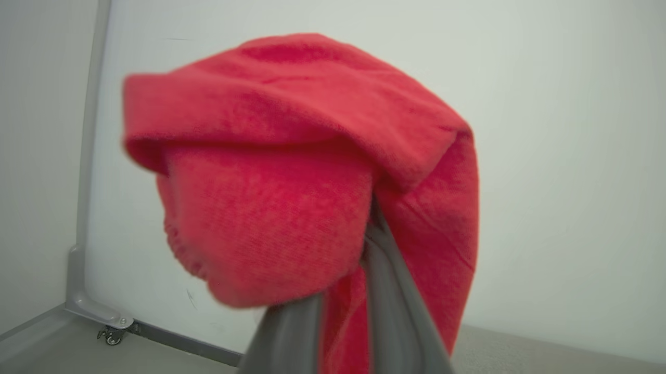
How big is the depth gap between the spot at (95, 190) and the spot at (86, 15)? Roughly is fine. Tell me briefly.
The gap is 4 in.
Where along the depth axis is the spot at (595, 62), counting from the camera? Roughly is fine. Tell me briefly.
I'd say 19 in.
Need depth of the spot at (547, 191) from the camera. Roughly is fine. Tell me briefly.
21 in or so.
Give me the range from the camera to the spot at (453, 22). Roughly is fine. Tell me briefly.
Maybe 20 in.
What's the length of the vector from the spot at (95, 190) to the spot at (595, 62)? Roughly is fine. Tell me briefly.
My estimate is 47 in.
Estimate the distance between the camera and the spot at (576, 35). Roughly is fine. Tell me briefly.
18 in from the camera.
From the spot at (305, 25), how far is the spot at (547, 191)? Roughly is fine. Tell me briefly.
I'd say 24 in.
I'd like the distance from the camera to the spot at (305, 25). Roughly is fine. Tell me briefly.
The spot at (305, 25) sits about 21 in away.
